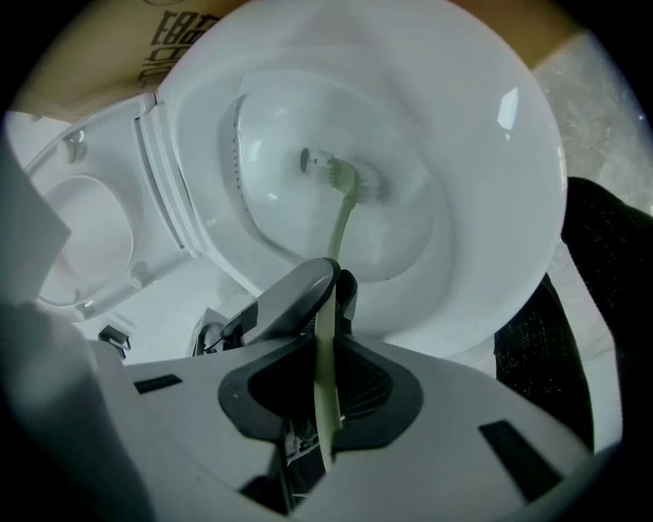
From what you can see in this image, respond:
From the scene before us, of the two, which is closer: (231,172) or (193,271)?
(231,172)

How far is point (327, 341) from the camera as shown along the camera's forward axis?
9.9cm

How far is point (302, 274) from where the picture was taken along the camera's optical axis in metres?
0.107

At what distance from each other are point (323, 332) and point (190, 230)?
369 mm

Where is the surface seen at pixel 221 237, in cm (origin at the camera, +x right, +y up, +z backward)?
(-22.4, 4.9, -29.2)

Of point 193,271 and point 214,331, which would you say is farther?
point 193,271

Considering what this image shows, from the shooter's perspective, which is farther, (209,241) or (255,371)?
(209,241)

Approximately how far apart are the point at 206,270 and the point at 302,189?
2.981ft

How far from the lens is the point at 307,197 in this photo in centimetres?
36.6

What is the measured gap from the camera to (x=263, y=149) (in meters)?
0.275

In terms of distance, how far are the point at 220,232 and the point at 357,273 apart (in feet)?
0.969

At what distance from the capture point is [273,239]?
0.351m

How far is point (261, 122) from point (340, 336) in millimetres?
360

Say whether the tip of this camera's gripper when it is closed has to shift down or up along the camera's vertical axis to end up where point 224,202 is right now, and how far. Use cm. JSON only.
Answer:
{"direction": "up", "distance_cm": 17.9}

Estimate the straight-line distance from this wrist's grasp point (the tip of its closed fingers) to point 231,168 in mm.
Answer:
358

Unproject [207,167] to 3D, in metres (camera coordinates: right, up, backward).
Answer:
(-0.224, 0.174, -0.221)

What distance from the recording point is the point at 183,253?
319mm

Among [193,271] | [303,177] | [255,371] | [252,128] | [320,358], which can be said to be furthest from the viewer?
[193,271]

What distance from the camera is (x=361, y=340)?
0.295 ft

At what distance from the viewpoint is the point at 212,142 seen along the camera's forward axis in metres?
0.195

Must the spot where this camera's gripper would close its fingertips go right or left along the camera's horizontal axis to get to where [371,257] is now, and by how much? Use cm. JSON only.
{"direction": "right", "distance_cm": 8.5}

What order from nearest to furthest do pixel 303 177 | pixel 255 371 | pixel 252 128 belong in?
1. pixel 255 371
2. pixel 252 128
3. pixel 303 177

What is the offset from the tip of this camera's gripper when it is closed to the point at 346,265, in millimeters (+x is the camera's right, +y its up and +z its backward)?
(44, 42, -172)

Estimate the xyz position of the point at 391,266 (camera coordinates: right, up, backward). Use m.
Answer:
(0.104, -0.011, -0.235)

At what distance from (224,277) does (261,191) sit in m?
0.961

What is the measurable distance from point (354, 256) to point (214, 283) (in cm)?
111.7

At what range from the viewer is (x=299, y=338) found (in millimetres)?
92
